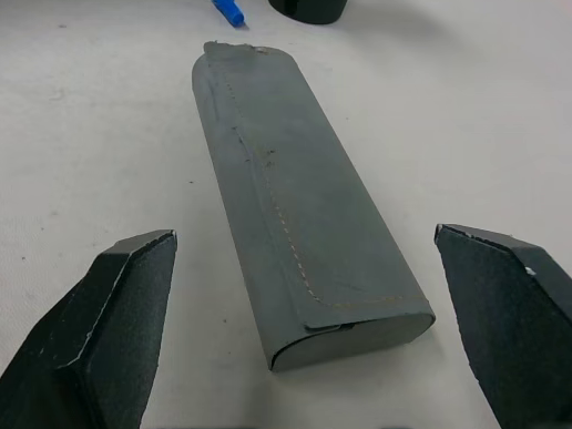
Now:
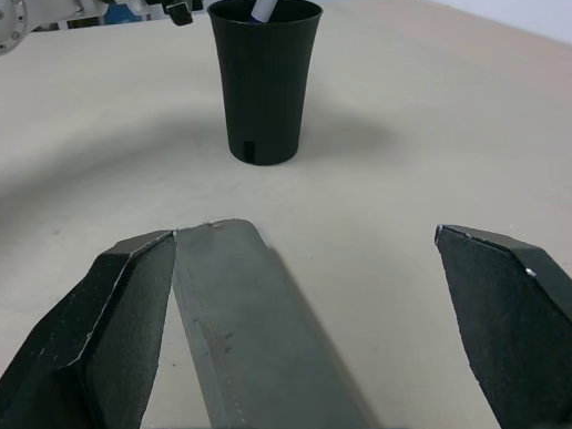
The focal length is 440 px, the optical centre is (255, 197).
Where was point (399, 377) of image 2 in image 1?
[414, 262]
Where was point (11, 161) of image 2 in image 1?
out of view
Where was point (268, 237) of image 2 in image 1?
hidden
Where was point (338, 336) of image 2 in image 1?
hidden
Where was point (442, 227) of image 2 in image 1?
on the gripper
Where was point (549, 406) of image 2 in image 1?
on the gripper
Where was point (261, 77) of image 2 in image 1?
out of view
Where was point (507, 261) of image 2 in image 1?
on the gripper
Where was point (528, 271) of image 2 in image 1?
on the gripper
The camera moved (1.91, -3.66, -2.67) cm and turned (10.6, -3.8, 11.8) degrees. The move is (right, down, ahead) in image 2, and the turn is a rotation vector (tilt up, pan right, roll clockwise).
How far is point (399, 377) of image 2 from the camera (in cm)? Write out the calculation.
Match in image 1: (414, 262)
Lens distortion: small
Corrected for the turn = (414, 262) rotated by (-10.6, 3.8, -11.8) degrees = (474, 311)
Disparity in x = 474 - 399 = 75 px
Pixels from centre = 474 - 255 = 219 px
Depth = (focal length · move right - pixels from centre · move ahead) / disparity = (440 · 1.91 - 219 · (-2.67)) / 75 = (840.4 - (-584.73)) / 75 = 1425.13 / 75 = 19.0 cm
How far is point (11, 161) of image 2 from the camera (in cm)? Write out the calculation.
Match in image 1: out of view, so can't triangulate
Depth ≈ 33.3 cm
